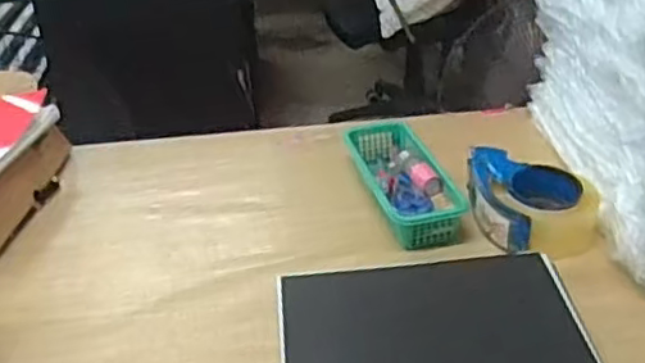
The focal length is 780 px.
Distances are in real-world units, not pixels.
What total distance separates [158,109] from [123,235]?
1878 millimetres

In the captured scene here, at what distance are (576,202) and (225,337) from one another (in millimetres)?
408

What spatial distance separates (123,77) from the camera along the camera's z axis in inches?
106.28

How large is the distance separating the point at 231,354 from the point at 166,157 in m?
0.442

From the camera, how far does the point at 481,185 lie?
2.925 feet

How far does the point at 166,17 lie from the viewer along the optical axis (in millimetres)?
2661

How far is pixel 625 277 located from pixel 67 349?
0.560 m

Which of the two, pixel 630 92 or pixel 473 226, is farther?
pixel 473 226

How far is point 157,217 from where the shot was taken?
97.2cm

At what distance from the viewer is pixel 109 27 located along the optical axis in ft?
8.695

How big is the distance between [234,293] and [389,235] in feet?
0.621

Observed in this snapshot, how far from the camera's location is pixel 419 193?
0.910 meters

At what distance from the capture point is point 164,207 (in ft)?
3.258

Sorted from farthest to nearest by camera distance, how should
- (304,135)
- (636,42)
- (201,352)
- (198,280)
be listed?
(304,135) → (198,280) → (201,352) → (636,42)

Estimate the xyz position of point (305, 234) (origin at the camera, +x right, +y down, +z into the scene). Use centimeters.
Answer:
(-1.9, 6.1, 91.4)

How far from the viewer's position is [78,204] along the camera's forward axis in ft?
3.297

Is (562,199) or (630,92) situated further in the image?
(562,199)

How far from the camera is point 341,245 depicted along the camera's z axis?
89.2 cm

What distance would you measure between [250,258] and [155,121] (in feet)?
6.489

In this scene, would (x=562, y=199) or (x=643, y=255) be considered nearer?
(x=643, y=255)

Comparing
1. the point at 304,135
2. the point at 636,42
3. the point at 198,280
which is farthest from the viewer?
the point at 304,135

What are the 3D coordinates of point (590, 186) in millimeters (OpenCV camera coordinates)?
(308, 6, 883)

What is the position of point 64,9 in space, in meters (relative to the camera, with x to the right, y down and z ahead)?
(-0.843, -0.563, 2.603)
